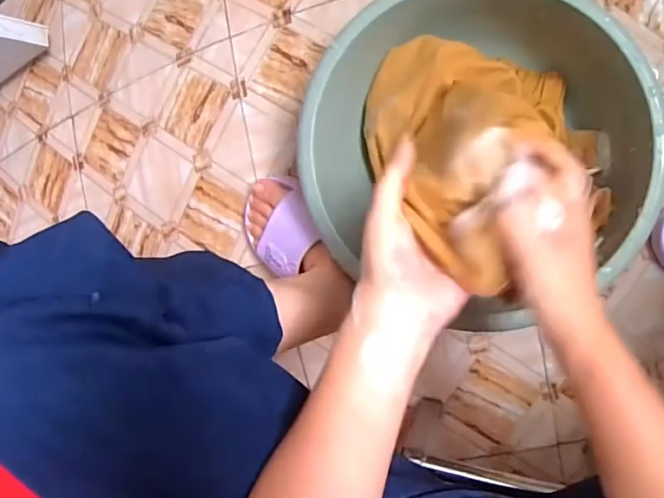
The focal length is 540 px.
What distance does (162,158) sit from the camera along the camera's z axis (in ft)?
2.348

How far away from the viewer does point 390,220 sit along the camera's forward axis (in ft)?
1.181

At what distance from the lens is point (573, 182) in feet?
1.129

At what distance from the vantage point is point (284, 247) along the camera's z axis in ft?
1.992

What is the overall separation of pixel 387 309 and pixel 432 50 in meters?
0.302

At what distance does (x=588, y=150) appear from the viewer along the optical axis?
518 mm

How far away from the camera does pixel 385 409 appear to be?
332 millimetres

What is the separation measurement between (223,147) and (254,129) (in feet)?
0.163

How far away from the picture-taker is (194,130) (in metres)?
0.693

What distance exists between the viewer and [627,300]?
55.1 centimetres

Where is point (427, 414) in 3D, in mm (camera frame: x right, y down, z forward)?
(114, 202, 624)

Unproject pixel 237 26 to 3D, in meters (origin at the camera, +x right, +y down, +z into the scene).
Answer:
(-0.136, -0.293, 0.658)

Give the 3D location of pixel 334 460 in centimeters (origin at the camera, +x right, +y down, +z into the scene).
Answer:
(-0.2, 13.0, 31.4)

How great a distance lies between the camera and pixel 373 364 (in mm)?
337
